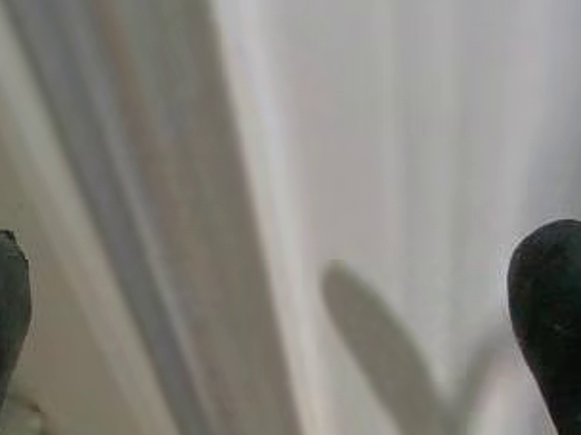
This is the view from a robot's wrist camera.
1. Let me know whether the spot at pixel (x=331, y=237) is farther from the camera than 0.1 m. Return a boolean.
true
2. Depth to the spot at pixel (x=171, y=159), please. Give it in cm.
20 cm
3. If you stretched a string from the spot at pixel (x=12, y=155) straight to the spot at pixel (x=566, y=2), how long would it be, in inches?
6 in
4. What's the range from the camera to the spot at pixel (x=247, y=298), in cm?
23 cm
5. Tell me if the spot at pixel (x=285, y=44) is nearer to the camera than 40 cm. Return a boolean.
true
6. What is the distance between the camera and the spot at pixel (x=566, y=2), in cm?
16 cm
